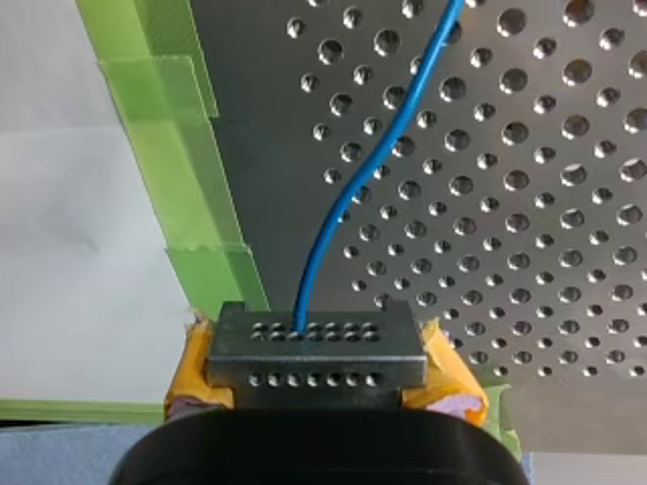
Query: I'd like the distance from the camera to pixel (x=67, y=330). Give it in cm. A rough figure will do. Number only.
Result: 36
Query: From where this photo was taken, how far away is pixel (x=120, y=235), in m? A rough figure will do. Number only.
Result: 0.30
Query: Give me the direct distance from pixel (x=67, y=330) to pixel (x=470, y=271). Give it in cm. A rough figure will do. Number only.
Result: 24
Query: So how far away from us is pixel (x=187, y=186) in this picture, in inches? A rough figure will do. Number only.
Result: 11
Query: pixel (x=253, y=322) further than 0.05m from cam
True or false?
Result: True
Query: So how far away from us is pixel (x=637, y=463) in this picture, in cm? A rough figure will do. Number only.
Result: 36
